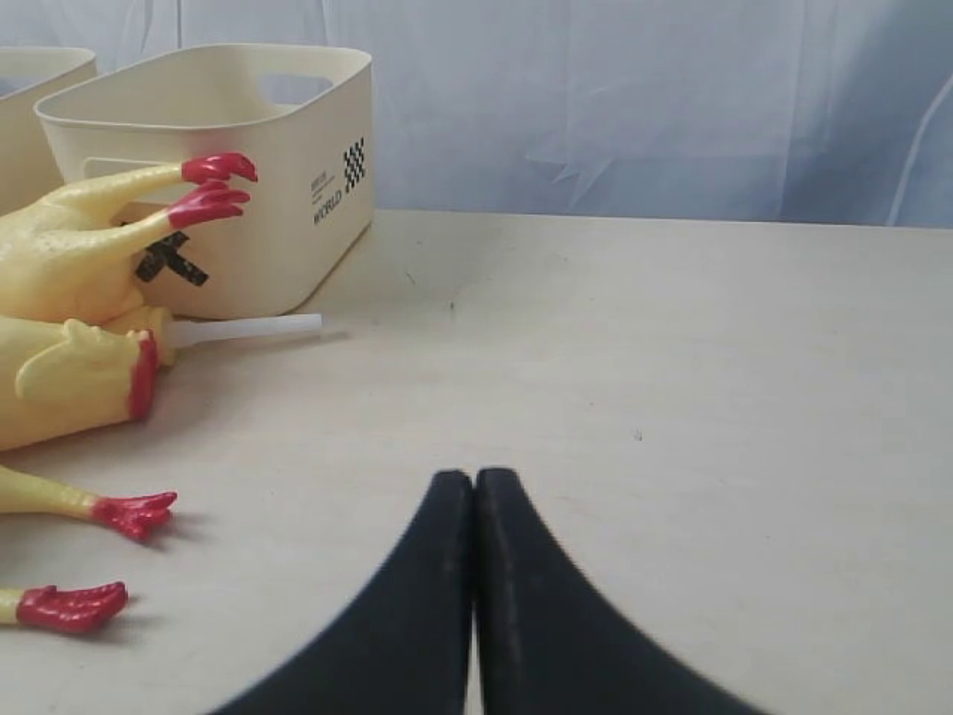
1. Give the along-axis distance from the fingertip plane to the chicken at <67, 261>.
about 300 millimeters
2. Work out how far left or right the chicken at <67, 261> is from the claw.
left by 222 millimeters
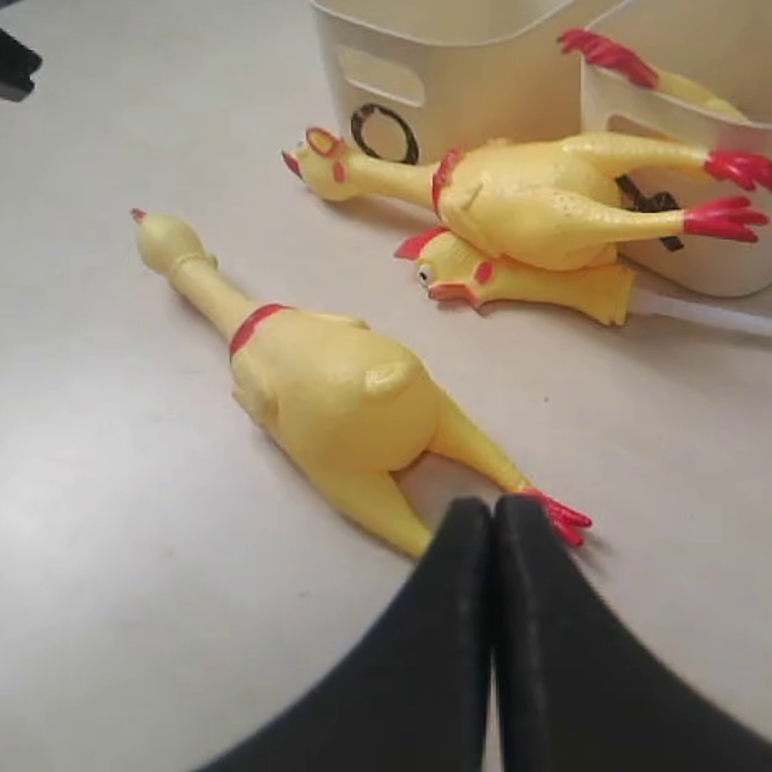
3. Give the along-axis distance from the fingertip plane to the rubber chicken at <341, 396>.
about 274 millimeters
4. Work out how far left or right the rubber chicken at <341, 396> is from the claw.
left by 72 millimeters
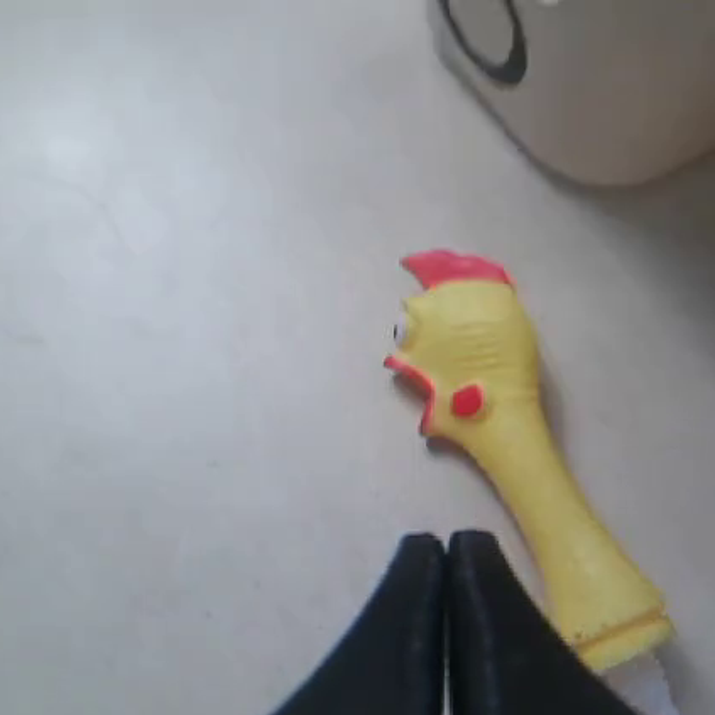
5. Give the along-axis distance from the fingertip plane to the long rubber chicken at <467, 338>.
about 190 millimeters
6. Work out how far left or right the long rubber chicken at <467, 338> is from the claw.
right by 10 millimeters
